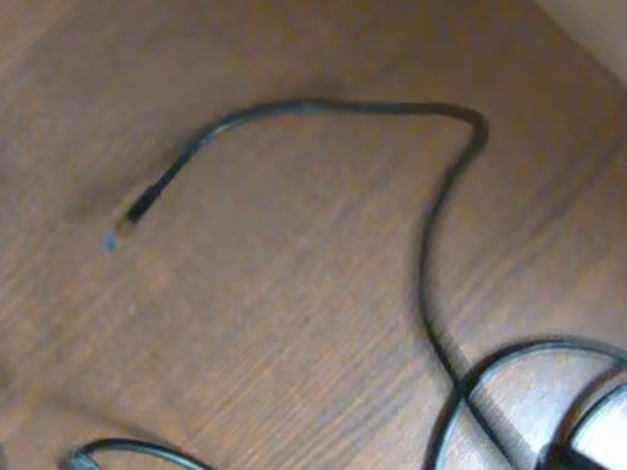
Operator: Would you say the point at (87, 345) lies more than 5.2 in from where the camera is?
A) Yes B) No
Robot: A
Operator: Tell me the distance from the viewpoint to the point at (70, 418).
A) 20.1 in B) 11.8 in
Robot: B
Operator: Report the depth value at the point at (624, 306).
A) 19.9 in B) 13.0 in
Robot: B
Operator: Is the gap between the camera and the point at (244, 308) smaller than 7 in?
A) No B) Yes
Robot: A
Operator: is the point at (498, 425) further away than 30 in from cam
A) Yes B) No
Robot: B
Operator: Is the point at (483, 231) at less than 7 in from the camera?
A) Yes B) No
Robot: B
